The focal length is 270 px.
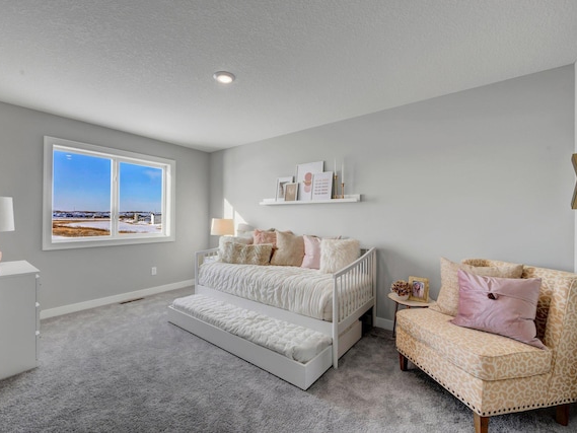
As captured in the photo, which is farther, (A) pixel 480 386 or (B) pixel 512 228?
(B) pixel 512 228

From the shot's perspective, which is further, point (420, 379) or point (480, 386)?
point (420, 379)

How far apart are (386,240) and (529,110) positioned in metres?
1.66

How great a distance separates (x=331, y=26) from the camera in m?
1.71

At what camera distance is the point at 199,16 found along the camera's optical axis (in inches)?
63.6

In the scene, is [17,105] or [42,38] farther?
[17,105]

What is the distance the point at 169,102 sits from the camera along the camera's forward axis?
2819 millimetres

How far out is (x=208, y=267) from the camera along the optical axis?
3436mm

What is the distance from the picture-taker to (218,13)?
159 cm

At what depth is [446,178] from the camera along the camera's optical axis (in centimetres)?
272

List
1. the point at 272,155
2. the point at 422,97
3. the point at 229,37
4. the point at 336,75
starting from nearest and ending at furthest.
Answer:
the point at 229,37 → the point at 336,75 → the point at 422,97 → the point at 272,155

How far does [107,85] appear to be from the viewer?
2429 mm

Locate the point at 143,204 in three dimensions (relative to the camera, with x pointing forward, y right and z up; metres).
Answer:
(4.16, -2.29, 0.19)

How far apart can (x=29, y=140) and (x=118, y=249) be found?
5.41 ft

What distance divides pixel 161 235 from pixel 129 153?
1.36 metres

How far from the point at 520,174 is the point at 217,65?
271 centimetres

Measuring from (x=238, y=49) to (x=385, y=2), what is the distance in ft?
3.24

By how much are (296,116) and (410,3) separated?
181cm

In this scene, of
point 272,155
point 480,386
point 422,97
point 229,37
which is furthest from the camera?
point 272,155

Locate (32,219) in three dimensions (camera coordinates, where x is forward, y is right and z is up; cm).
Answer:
(299, -294, -3)

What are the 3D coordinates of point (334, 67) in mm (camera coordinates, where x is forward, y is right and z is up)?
(2179, 362, 1197)

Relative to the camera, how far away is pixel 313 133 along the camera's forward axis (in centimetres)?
366

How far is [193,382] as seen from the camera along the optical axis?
1.98 metres
